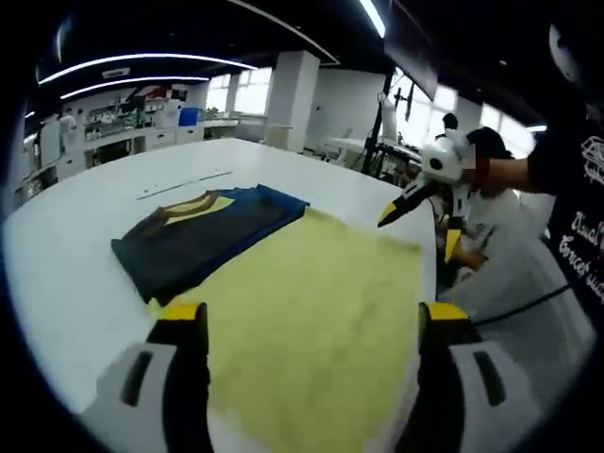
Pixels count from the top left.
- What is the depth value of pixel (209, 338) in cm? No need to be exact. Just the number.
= 15
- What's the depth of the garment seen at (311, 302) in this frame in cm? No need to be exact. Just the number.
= 21
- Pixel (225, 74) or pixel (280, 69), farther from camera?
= pixel (225, 74)
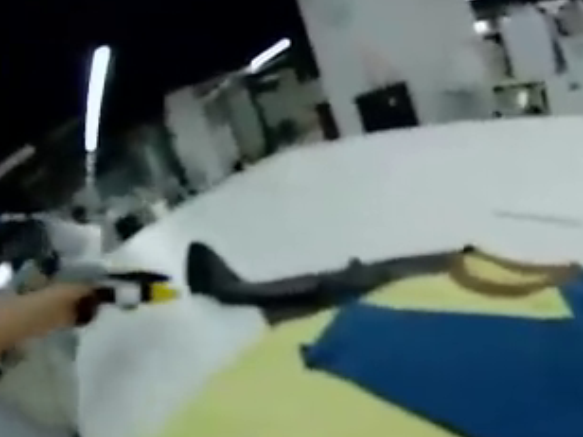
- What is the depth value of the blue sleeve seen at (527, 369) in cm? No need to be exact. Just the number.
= 21
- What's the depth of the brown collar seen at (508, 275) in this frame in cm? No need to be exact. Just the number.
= 33
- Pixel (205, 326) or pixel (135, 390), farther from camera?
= pixel (205, 326)
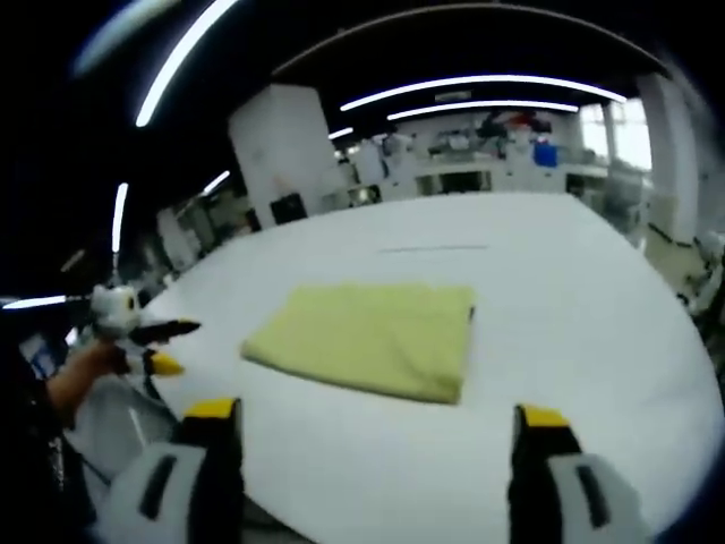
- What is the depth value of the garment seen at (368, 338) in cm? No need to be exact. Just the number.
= 34
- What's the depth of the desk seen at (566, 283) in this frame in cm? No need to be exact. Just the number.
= 31
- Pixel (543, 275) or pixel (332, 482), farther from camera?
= pixel (543, 275)
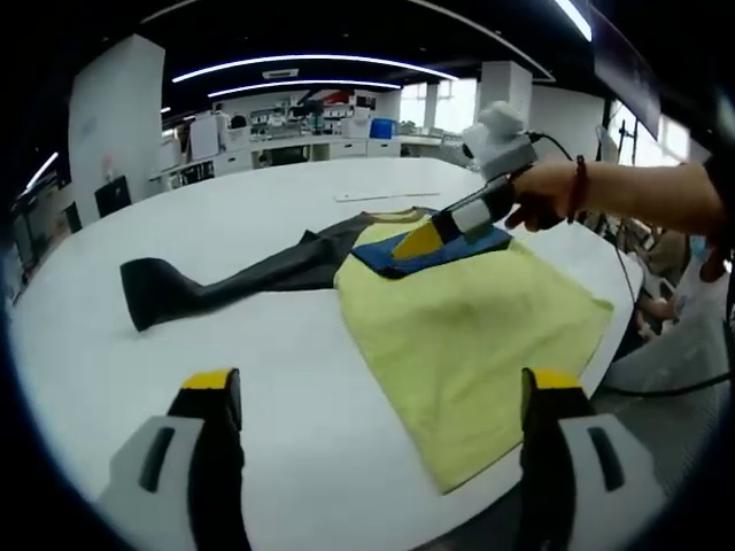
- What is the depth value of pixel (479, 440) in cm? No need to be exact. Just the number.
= 14
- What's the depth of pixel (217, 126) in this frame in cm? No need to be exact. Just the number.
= 162
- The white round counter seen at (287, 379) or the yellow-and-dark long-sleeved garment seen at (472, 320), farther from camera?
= yellow-and-dark long-sleeved garment
